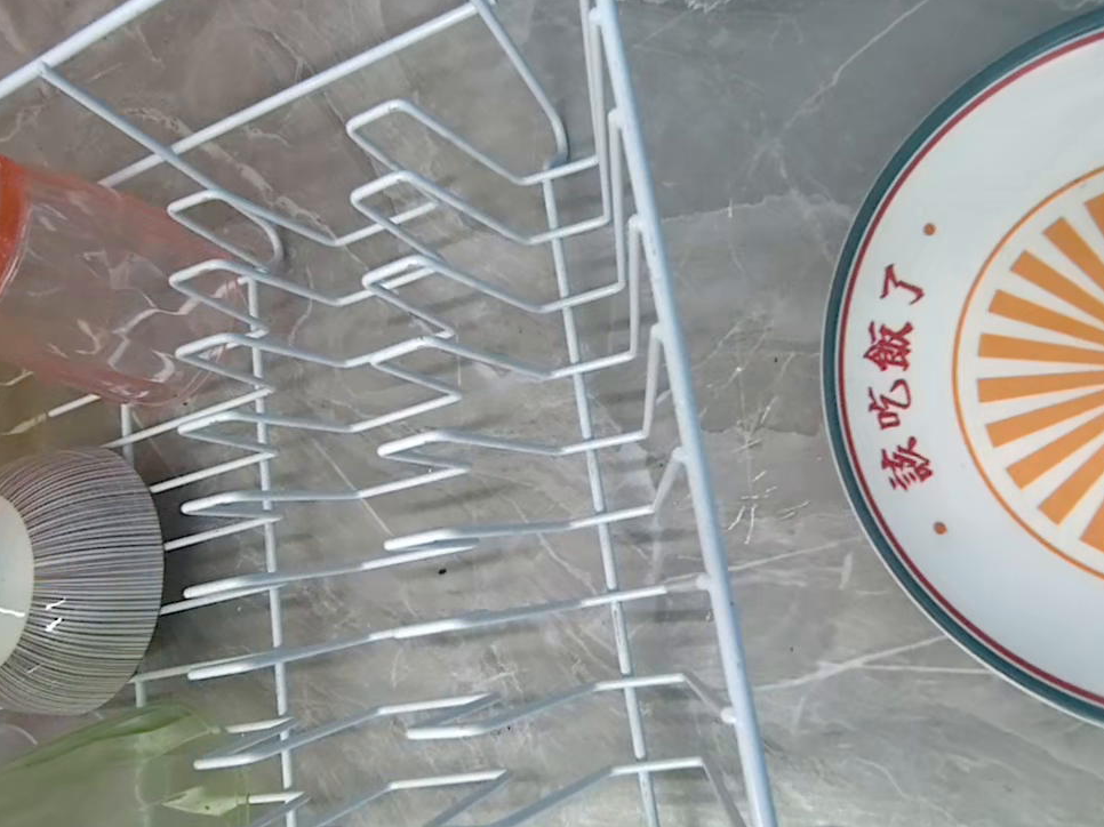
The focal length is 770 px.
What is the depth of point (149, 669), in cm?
36.4
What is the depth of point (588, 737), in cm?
28.3
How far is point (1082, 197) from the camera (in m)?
0.22
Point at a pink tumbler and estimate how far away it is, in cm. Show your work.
Pixel: (36, 261)
Opposite edges: (35, 371), (105, 188)
Apparent size = √((105 - 35)² + (371 - 188)²) = 196 px
Physical size ≈ 7.1 cm
Depth = focal length · physical size / apparent size = 770 · 7.1 / 196 = 27.9 cm
